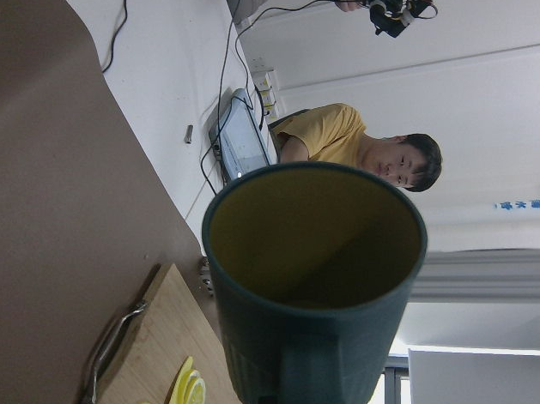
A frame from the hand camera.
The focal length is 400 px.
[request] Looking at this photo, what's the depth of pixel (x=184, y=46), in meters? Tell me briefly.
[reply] In this image, the depth of pixel (x=184, y=46) is roughly 0.79m.
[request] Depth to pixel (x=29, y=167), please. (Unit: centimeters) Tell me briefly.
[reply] Relative to the camera, pixel (x=29, y=167) sits at a depth of 33cm.
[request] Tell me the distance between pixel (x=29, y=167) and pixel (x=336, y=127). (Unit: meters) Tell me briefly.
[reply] A straight line from pixel (x=29, y=167) to pixel (x=336, y=127) would be 1.15m long.
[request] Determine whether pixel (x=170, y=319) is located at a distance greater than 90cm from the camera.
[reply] no
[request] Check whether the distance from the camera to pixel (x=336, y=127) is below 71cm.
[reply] no
